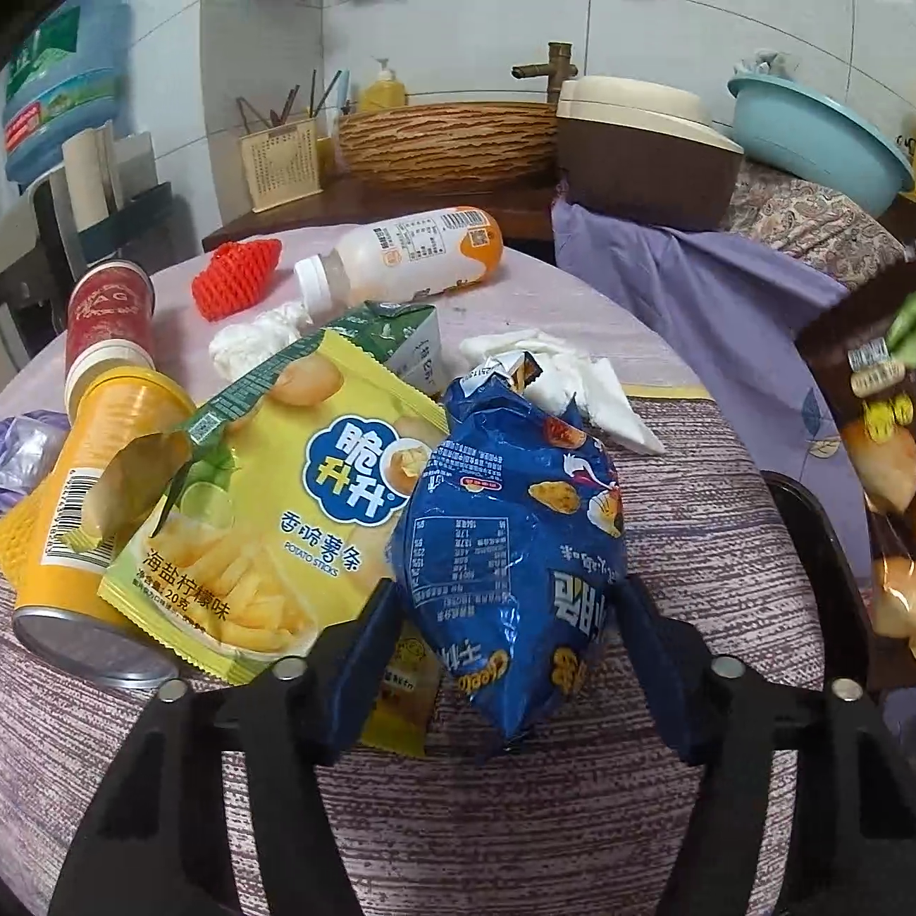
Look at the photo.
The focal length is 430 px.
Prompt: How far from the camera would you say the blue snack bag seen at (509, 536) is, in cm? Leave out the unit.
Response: 10.4

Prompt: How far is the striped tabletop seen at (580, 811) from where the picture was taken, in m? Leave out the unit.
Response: 0.098

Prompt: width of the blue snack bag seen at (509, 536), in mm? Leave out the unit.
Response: 59

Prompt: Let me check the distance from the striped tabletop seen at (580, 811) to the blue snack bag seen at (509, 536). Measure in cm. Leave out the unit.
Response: 8.8

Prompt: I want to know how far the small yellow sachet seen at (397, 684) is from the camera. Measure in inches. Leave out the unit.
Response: 4.5

